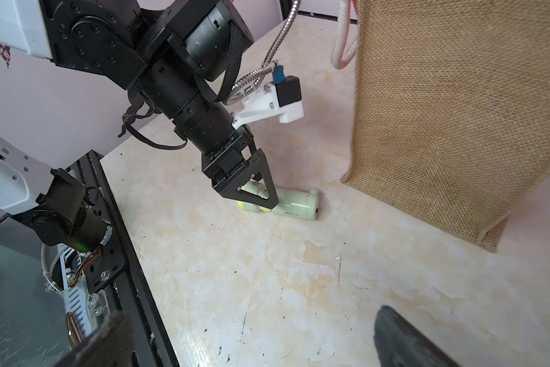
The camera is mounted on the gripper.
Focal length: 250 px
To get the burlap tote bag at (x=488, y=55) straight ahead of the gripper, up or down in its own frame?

up

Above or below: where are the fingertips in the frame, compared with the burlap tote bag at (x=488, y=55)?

below

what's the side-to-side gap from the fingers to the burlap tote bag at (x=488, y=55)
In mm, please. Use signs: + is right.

178

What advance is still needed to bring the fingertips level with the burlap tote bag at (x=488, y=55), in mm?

149

